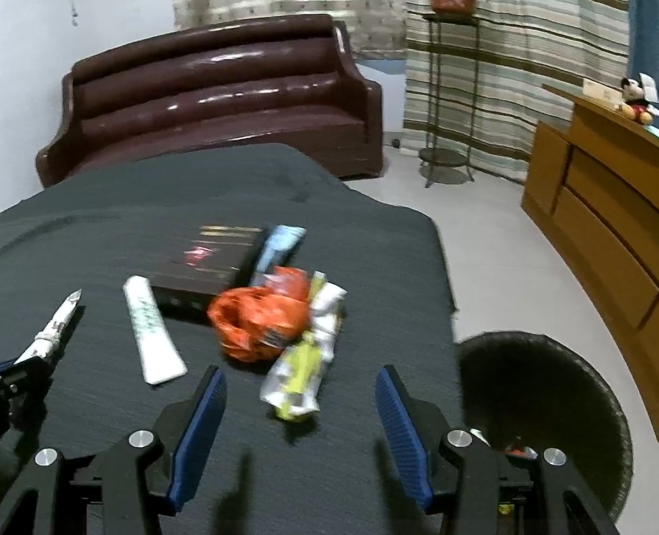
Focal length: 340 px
* **real distance pixel (263, 292) to pixel (542, 424):** 36.2 cm
* **pixel (430, 266) z-depth:** 23.9 cm
* **pixel (281, 315) distance from lens:** 16.2 cm
* **farthest of pixel (542, 424) and pixel (195, 133):** Pixel (195, 133)
* **pixel (195, 133) / pixel (430, 266) distance:** 173.4 cm
* **larger camera distance pixel (274, 211) or pixel (539, 117):** Pixel (539, 117)
